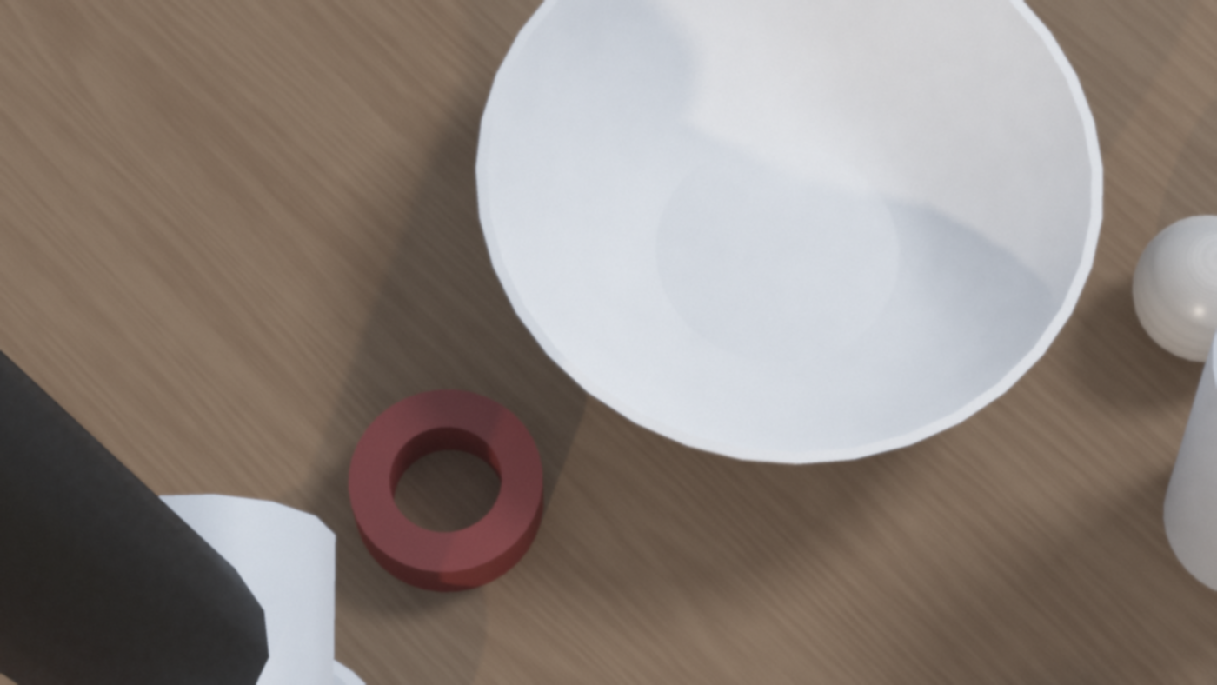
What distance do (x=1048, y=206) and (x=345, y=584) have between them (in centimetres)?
23.0

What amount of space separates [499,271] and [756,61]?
126mm

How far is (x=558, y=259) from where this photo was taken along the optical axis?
77.2 centimetres

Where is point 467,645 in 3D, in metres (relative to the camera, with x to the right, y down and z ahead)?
(-0.040, 0.086, 0.750)

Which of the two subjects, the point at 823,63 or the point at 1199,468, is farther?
the point at 823,63

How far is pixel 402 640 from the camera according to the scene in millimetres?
751

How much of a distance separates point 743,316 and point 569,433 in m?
0.063

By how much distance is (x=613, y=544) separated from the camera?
0.762m

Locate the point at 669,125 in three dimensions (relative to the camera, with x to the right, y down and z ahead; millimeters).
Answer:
(19, -66, 806)

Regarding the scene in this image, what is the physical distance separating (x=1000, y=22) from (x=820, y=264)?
8.9 cm

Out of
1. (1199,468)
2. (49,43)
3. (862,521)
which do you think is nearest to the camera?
(1199,468)

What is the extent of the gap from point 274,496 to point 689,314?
0.439 ft

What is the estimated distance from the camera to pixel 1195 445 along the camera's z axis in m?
0.698

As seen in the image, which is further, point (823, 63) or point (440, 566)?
point (823, 63)

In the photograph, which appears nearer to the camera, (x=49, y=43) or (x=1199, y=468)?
(x=1199, y=468)

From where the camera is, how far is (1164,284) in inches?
29.79

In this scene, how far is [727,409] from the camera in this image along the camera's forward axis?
0.763 meters

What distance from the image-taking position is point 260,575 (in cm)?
58.7

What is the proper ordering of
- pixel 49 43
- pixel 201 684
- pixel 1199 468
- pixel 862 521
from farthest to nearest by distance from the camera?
pixel 49 43 > pixel 862 521 > pixel 1199 468 > pixel 201 684

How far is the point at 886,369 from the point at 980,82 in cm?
9.1

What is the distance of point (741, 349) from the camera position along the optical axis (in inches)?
30.79

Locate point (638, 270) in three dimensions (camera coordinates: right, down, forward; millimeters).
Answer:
(9, -21, 790)

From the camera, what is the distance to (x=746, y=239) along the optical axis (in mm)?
796
